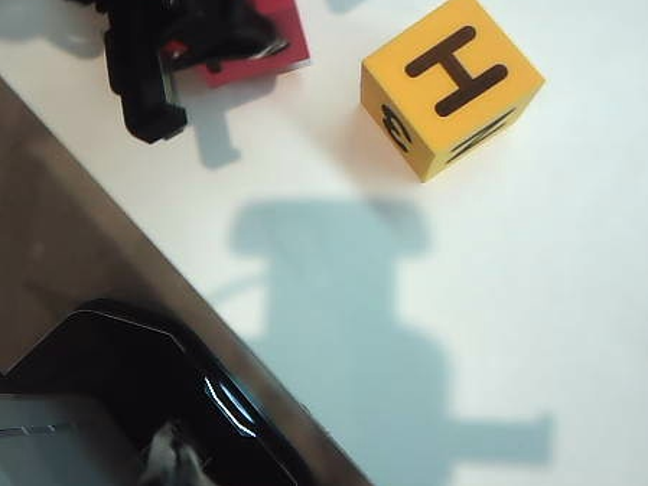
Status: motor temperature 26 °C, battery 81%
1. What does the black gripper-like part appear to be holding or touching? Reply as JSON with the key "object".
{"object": "red object"}
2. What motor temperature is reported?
26 °C
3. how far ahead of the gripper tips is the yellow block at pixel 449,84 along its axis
0.187 m
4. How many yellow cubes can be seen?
There is one yellow cube.
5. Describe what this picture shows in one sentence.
A yellow cube with dark letters sits on a white surface near a large shadow, with a black mechanical part over a red object at the top left and a glossy black object at the bottom left.
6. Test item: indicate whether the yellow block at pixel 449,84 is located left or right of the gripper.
Right
